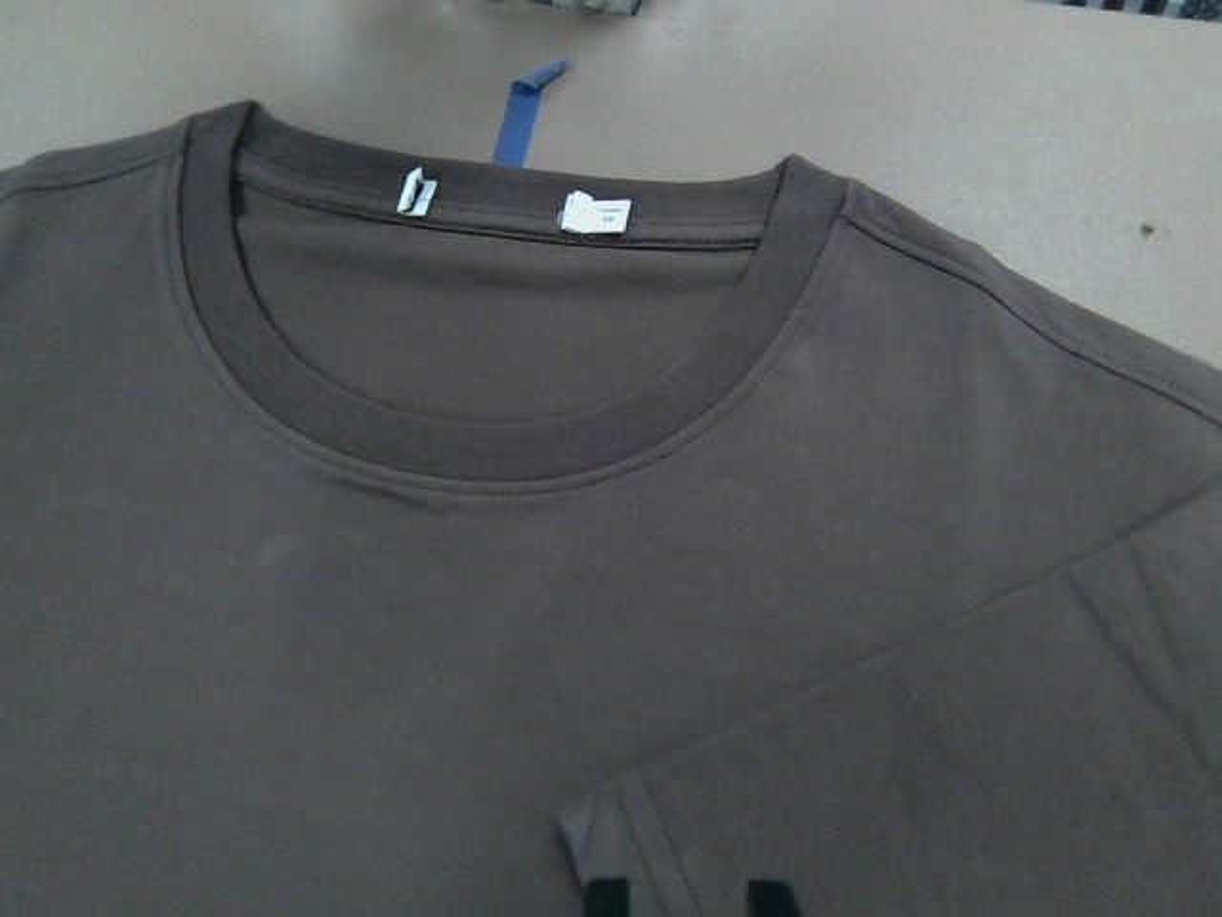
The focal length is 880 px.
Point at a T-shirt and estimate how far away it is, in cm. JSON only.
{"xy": [482, 558], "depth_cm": 22.8}
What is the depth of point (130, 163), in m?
0.276
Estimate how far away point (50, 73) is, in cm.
29.1
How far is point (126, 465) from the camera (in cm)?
24.2
